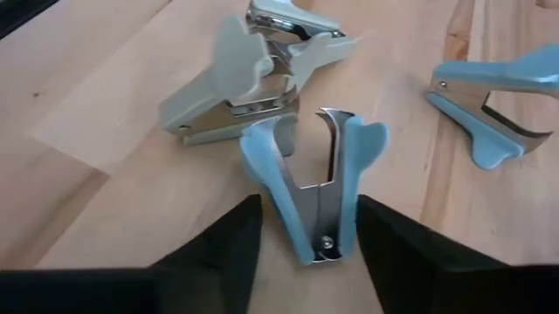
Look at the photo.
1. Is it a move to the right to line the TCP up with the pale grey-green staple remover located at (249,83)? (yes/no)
no
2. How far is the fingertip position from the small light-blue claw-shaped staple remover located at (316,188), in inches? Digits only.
0.6
